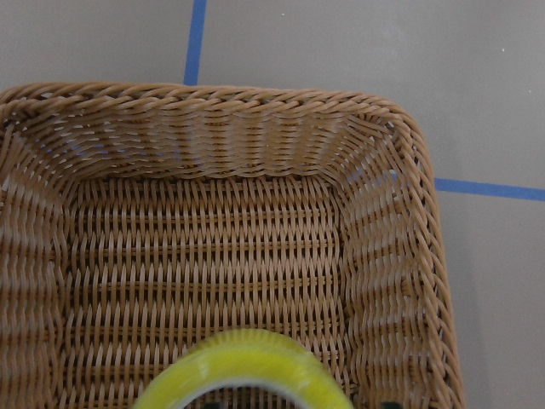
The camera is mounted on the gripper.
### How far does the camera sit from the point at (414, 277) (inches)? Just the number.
8.5

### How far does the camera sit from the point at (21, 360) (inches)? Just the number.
7.9

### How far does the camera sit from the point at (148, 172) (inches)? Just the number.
10.1

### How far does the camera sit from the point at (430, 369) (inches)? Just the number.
8.0

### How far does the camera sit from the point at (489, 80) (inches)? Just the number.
13.4

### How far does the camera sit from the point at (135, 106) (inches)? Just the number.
8.3

